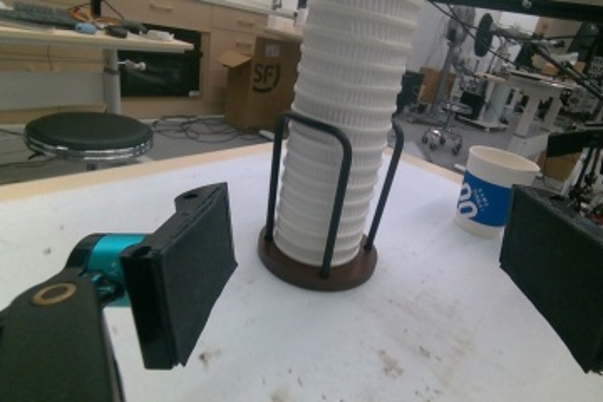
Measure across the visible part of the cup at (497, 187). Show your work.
Actual size ≈ 11.1 cm
Opposite edges: (486, 237), (506, 151)
Size in the image = sqrt((506 - 486)^2 + (237 - 151)^2) = 88 px
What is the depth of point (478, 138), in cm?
388.5
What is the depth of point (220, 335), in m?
0.230
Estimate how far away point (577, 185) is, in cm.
161.5
